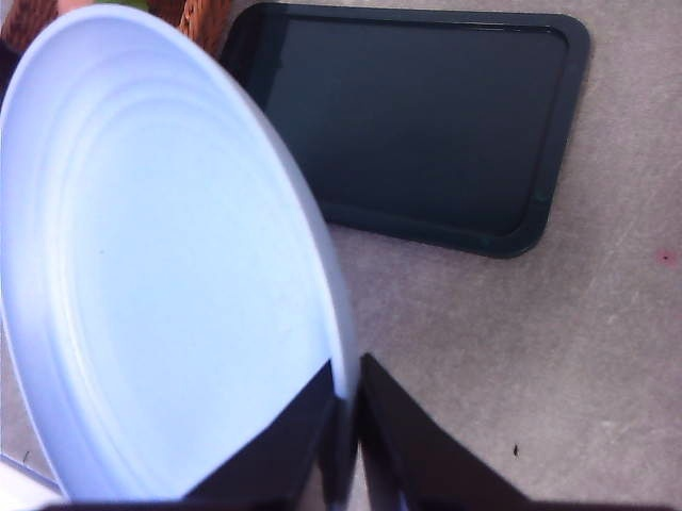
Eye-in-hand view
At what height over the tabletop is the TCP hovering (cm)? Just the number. 17.5
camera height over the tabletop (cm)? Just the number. 29.6
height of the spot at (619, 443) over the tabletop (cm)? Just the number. 0.0
